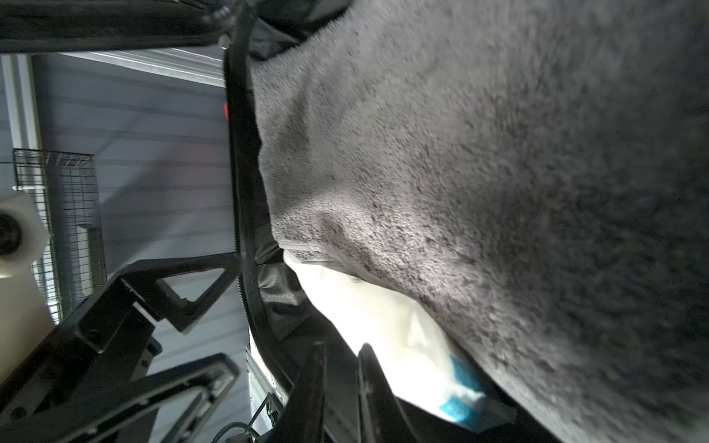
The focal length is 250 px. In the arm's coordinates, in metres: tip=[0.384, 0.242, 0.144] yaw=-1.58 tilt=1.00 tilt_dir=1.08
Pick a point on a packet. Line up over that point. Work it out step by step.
Packet: at (383, 326)
Where the gripper would land: (438, 310)
Error right in the picture ~ -0.027 m
Error up in the picture ~ -0.014 m
Picture right, in the arm's axes = (cos(yaw), sin(yaw)) = (cos(-1.58), sin(-1.58)) = (-0.009, -1.000)
Picture up, in the arm's axes = (-sin(yaw), cos(yaw)) = (1.000, -0.009)
Move = error right * picture right + error up * picture up = -0.027 * (-0.009, -1.000) + (-0.014) * (1.000, -0.009) = (-0.014, 0.027) m
Target = tip + move = (0.384, 0.242) + (-0.014, 0.027) = (0.370, 0.269) m
Distance to move = sqrt((-0.014)**2 + 0.027**2) = 0.030 m
Lined up before the move (within 0.02 m)? 0.030 >= 0.02, so no
